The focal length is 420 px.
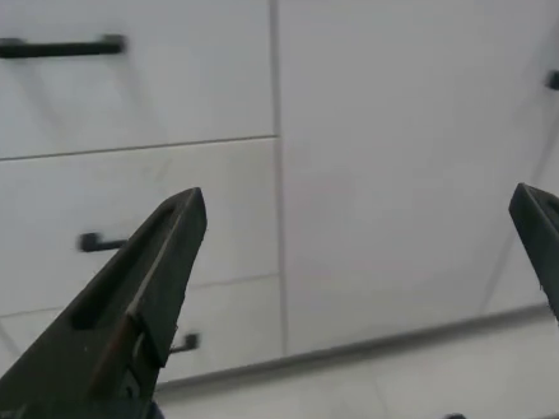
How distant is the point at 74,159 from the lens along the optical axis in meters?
0.455

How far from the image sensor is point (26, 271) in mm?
528

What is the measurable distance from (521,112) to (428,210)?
18.0cm

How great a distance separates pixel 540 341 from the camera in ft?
2.845

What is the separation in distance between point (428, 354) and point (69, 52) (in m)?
0.819

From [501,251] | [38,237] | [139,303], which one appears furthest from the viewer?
[501,251]

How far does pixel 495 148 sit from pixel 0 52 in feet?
1.828

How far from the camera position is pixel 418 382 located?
0.803 metres

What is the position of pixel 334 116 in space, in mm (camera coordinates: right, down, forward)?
(64, -106, 473)

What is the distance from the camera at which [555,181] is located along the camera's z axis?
604 mm

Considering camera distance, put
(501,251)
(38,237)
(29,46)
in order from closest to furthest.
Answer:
(29,46) → (38,237) → (501,251)

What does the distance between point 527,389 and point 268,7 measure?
2.806 feet

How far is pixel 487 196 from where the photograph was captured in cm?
59.3

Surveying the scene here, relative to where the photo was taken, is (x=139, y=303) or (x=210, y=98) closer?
(x=139, y=303)

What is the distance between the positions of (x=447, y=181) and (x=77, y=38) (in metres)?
0.461

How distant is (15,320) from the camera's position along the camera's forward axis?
0.569 meters

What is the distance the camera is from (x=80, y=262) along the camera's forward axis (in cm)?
53.4

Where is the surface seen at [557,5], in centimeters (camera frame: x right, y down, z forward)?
(31.5, -23.2, 43.7)

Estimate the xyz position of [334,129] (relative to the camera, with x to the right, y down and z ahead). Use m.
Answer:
(0.065, -0.093, 0.482)

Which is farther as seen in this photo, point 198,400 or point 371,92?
point 198,400

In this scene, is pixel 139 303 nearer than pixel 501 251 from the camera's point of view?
Yes

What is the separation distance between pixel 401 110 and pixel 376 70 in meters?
0.062

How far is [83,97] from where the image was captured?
0.420m
